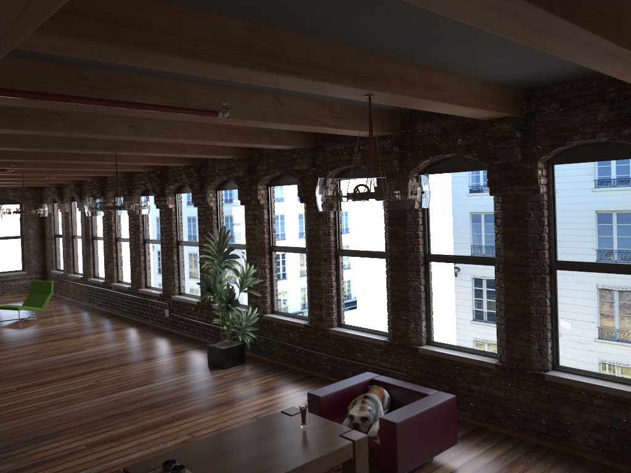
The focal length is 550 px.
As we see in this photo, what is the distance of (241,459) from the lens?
3.91 m

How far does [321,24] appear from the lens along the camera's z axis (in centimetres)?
312

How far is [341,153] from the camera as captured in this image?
6996 millimetres

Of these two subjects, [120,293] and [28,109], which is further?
[120,293]

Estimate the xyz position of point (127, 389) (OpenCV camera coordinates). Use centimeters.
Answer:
(-248, 236, 722)

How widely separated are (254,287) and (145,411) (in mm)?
2641

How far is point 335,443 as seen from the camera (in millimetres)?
4119

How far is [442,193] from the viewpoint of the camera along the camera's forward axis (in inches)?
243

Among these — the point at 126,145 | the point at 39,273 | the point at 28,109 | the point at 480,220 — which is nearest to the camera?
the point at 28,109

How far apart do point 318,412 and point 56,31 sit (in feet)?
12.9

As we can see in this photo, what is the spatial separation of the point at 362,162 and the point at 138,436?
396cm

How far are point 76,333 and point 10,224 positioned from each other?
277 inches

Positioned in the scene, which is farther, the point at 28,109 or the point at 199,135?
the point at 199,135

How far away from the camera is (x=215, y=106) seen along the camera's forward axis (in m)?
4.59

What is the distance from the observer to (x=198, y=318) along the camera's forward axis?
985 cm

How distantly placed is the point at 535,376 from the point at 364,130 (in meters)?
2.98

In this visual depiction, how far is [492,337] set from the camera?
576 centimetres

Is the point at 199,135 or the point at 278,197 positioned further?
the point at 278,197

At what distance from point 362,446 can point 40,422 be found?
4.05 meters

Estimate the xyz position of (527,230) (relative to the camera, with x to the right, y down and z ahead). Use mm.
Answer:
(2037, 181, 5253)

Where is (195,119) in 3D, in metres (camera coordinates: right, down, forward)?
(-1.02, -0.78, 4.64)

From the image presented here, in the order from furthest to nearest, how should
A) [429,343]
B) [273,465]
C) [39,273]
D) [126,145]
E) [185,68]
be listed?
[39,273]
[126,145]
[429,343]
[273,465]
[185,68]

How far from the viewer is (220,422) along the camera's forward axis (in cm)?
600
